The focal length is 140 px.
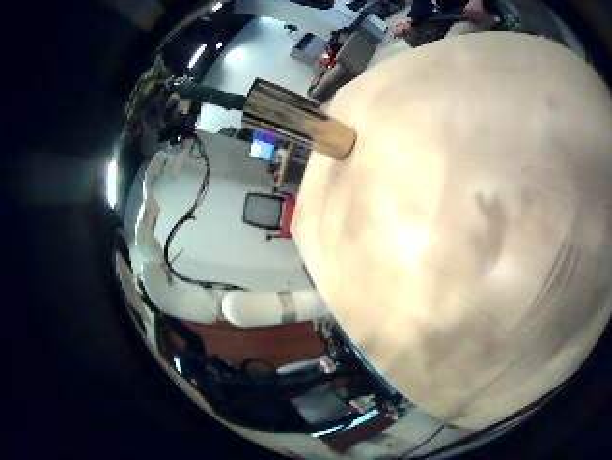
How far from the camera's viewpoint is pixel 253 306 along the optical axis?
0.385 meters

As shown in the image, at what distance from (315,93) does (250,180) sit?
2512 millimetres

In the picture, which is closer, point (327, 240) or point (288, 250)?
point (327, 240)

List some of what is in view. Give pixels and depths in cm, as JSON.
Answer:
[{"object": "vase", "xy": [302, 118], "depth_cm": 27.1}]

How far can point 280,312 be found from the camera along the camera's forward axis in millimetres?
400

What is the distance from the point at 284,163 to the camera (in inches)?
51.84

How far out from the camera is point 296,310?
0.414 meters

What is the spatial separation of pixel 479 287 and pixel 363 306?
0.206 m

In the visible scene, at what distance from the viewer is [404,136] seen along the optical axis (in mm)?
174

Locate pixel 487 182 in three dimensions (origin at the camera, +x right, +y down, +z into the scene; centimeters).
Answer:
(18.5, -4.3, 6.4)

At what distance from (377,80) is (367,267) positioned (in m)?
0.506

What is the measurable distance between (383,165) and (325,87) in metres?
3.457

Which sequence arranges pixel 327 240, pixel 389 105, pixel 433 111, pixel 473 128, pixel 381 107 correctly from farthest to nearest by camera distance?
1. pixel 327 240
2. pixel 381 107
3. pixel 389 105
4. pixel 433 111
5. pixel 473 128

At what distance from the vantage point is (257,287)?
183.8 cm

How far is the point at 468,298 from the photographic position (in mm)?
87

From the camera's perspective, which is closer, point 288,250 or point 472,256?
point 472,256

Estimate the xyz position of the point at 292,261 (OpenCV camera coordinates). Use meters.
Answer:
(-0.220, 0.485, 2.345)

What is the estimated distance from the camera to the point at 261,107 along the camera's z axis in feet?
0.810
